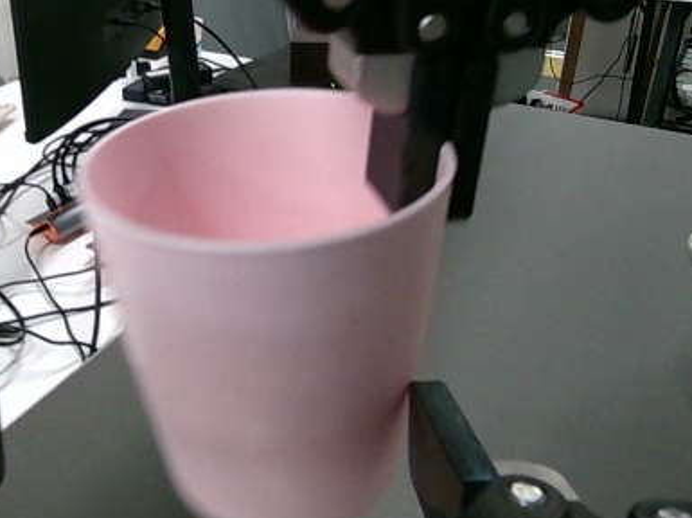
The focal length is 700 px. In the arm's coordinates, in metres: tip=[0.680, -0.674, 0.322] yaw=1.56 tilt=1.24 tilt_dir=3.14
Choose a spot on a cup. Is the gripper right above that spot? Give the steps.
Cup: at (272, 339)
Going straight down, the gripper lands at: (206, 427)
Error right in the picture ≈ 0.015 m
Error up in the picture ≈ -0.025 m (measured parallel to the ground, though from here the point appears above the landing spot)
Picture right, in the arm's axes = (cos(yaw), sin(yaw)) = (cos(1.56), sin(1.56)) = (0.011, 1.000)
Picture up, in the arm's axes = (-sin(yaw), cos(yaw)) = (-1.000, 0.011)
Move = error right * picture right + error up * picture up = 0.015 * (0.011, 1.000) + (-0.025) * (-1.000, 0.011) = (0.025, 0.015) m
New position = tip + move = (0.680, -0.674) + (0.025, 0.015) = (0.705, -0.659) m
Length of the move = sqrt(0.025^2 + 0.015^2) = 0.029 m
Lined up (within 0.02 m)? 0.029 >= 0.02, so no
